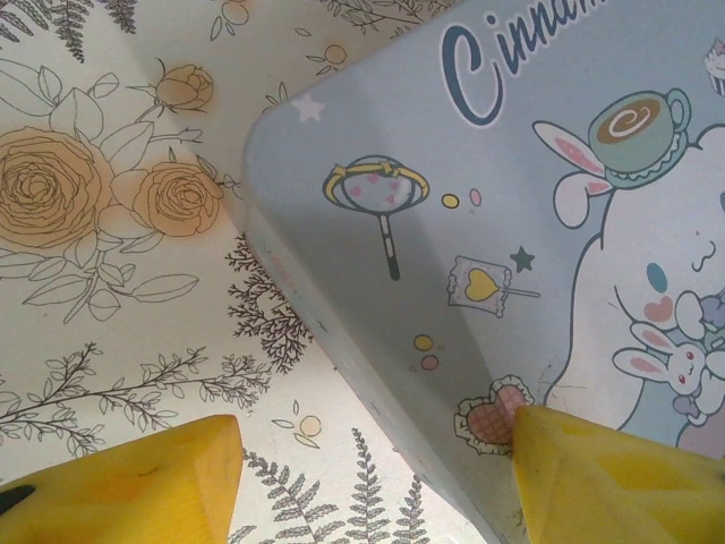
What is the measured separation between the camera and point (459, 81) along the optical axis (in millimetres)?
100

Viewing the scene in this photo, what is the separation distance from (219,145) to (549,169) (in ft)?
0.362

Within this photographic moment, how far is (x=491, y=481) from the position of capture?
95mm

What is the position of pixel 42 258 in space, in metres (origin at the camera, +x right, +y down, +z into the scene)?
(-0.101, -0.004, 0.136)

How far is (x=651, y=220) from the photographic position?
0.366ft

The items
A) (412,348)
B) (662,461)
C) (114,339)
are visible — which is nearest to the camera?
(662,461)

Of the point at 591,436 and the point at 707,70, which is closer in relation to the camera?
the point at 591,436

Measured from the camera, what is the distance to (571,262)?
0.103m

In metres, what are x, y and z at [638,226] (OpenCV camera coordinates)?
(0.068, -0.012, 0.110)

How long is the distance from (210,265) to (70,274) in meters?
0.042

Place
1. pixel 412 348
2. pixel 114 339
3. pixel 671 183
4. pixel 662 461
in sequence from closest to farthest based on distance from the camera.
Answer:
pixel 662 461 → pixel 412 348 → pixel 671 183 → pixel 114 339

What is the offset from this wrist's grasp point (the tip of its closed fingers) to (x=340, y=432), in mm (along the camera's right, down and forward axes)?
(-11, 22, 63)

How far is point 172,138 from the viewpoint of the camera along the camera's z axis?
15.1 cm

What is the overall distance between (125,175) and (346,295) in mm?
102

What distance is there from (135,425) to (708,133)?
0.189 metres

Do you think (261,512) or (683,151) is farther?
(261,512)

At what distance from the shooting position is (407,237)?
0.304 ft

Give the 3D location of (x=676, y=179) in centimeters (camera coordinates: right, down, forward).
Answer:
(8.2, -2.4, 11.5)

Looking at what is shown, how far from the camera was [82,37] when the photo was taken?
0.146 m

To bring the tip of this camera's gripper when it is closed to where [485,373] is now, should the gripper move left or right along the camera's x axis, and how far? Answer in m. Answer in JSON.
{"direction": "right", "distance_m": 0.024}

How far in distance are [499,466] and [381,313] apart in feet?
0.139

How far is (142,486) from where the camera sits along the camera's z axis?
0.218 feet

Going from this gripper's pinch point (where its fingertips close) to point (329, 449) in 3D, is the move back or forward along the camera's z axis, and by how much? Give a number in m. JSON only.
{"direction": "forward", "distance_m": 0.061}

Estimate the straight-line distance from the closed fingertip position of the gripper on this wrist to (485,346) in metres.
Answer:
0.030

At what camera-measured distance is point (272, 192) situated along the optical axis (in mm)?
86

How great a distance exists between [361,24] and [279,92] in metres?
0.047

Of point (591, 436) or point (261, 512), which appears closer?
point (591, 436)
